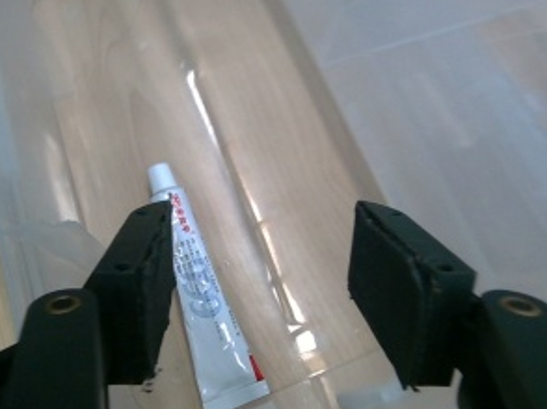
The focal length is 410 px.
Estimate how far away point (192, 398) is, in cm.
20.9
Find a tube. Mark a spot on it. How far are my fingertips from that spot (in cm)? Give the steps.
Where the fingertips would meet: pixel (259, 237), depth ≈ 11.2 cm
Tube: pixel (207, 300), depth ≈ 21.8 cm
Ahead = object depth - fingertip depth = 21.8 - 11.2 = 10.6 cm
Right of the fingertips ≈ -2.0 cm
Down from the fingertips ≈ 4.2 cm
Straight-line distance = √(ahead² + right² + down²) = √(10.6² + (-2.0)² + 4.2²) = 11.6 cm
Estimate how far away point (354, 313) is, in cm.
22.4
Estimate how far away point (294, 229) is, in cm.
23.8
